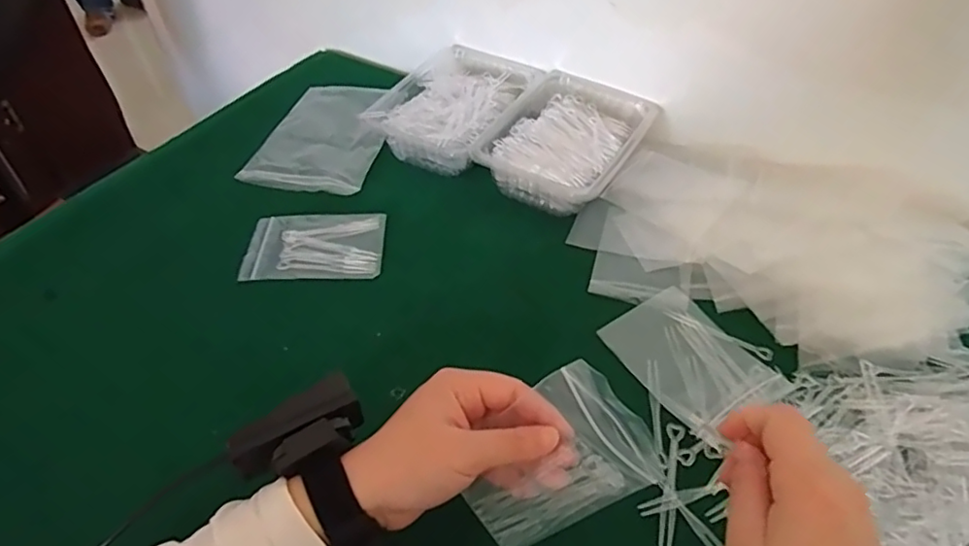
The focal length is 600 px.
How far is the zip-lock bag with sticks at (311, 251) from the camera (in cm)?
54.2
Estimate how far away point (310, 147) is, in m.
0.644
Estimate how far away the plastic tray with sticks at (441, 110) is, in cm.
64.9
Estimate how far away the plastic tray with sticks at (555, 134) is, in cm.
60.7
